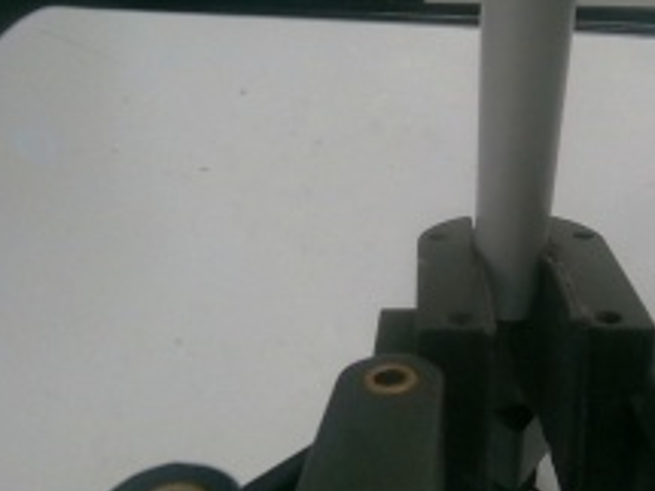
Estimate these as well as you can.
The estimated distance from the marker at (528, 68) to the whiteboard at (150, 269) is 156mm.
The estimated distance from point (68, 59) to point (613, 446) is 297mm.
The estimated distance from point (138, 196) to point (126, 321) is 48mm.
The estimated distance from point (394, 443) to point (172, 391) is 128mm.
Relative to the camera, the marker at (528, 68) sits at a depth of 75mm.
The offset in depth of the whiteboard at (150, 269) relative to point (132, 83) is -63mm.
